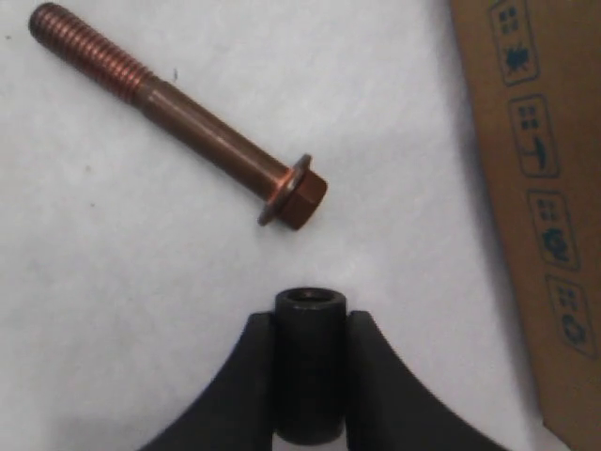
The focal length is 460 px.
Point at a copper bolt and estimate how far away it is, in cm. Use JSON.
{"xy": [179, 113], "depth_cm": 10.2}
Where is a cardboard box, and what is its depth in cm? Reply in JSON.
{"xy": [535, 188], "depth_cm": 10.6}
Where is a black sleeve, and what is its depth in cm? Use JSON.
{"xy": [310, 377], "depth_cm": 10.6}
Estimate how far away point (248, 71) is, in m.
0.114
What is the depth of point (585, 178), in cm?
9.0
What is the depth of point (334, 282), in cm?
12.5
